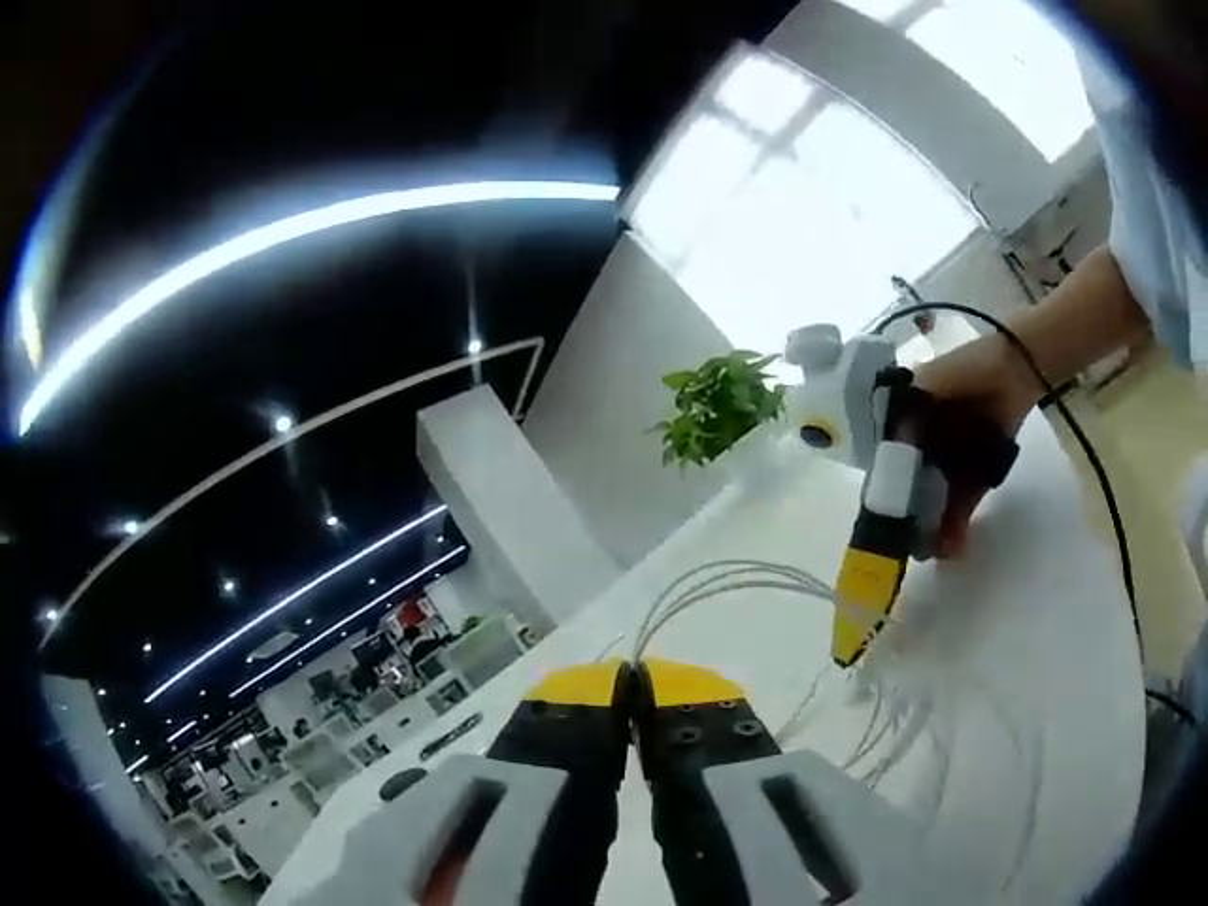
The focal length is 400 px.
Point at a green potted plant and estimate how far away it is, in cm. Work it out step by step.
Position in the image: (727, 397)
Opposite edges: (704, 362), (730, 447)
Apparent size = √((730 − 704)² + (447 − 362)²) = 89 px
True size ≈ 21.8 cm
Distance from the camera = focal length × true size ÷ apparent size = 400 × 21.8 ÷ 89 = 98.0 cm
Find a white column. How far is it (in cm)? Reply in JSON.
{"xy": [535, 546], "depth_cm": 284.2}
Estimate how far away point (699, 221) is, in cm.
224.8
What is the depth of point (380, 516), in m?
4.001
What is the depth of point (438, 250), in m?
2.009
